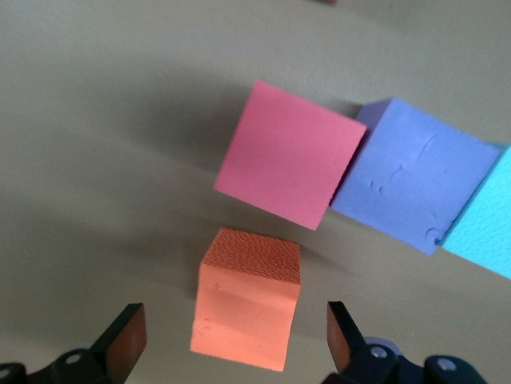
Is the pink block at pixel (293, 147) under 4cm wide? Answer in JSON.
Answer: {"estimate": false}
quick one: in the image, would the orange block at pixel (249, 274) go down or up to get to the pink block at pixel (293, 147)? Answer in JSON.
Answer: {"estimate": "up"}
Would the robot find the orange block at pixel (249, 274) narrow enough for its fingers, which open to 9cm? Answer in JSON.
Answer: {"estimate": true}
